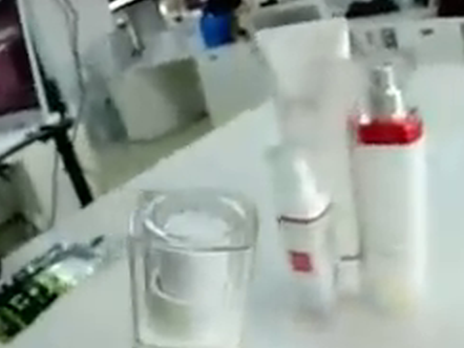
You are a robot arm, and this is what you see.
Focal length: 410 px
### Jaw opening for the small white bottle at <304, 205> (m)? Round it.
0.03

### Depth of the small white bottle at <304, 205> from the viewer (m)? Round it.
0.22

